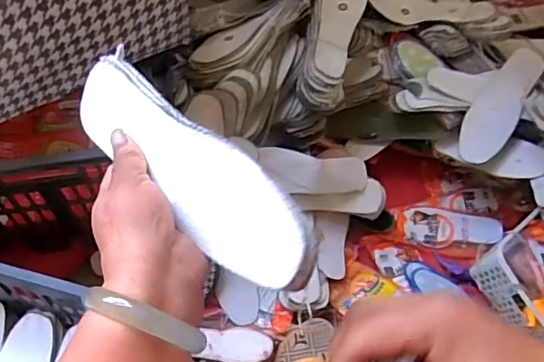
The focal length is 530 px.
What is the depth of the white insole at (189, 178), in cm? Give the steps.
Edge pixels: (91, 69), (304, 282)
Real size ~ 19.2 cm
Size in pixels = sqrt((304 - 91)**2 + (282 - 69)**2) = 301 px
Distance from the camera = focal length * real size / size in pixels = 530 * 19.2 / 301 = 33.8 cm
